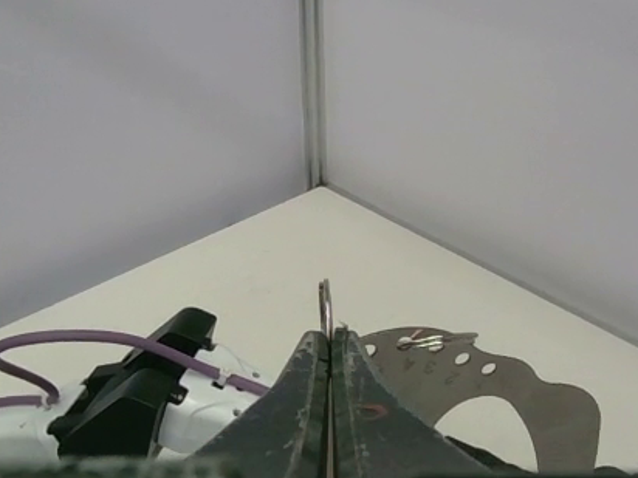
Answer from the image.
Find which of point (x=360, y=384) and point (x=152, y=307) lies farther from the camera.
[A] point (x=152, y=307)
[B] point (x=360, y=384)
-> [A] point (x=152, y=307)
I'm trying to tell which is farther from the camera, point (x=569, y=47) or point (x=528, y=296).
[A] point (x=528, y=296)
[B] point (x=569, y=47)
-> [A] point (x=528, y=296)
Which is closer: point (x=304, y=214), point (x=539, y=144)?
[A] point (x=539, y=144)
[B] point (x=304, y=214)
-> [A] point (x=539, y=144)
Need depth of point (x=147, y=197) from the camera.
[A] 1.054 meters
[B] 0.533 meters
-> [A] 1.054 meters
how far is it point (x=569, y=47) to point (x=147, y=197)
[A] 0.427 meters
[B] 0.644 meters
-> [B] 0.644 meters
